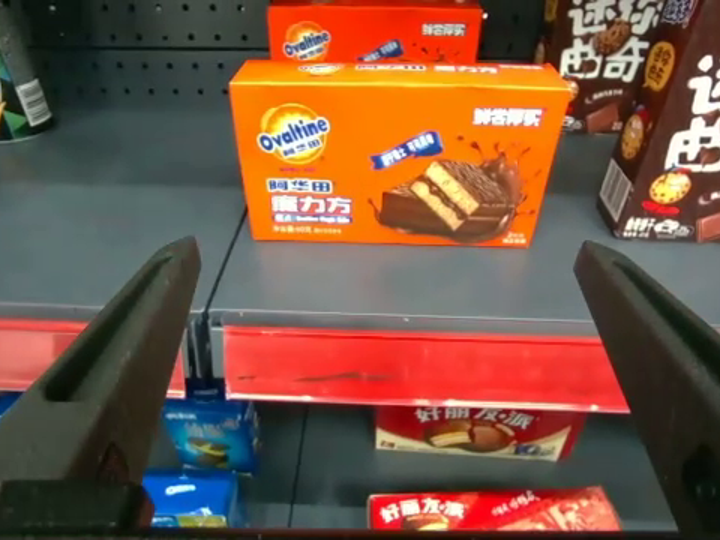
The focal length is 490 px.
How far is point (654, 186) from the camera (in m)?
0.29
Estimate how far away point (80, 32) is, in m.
0.44
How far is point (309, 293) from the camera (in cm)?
26.2
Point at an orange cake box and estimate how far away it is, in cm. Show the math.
Pixel: (396, 152)
Opposite edges: (237, 147), (552, 156)
Span in pixels = sqrt((552 - 237)**2 + (156 - 147)**2) = 315 px
Physical span ~ 16.6 cm
Depth = focal length * physical span / span in pixels = 490 * 16.6 / 315 = 25.8 cm
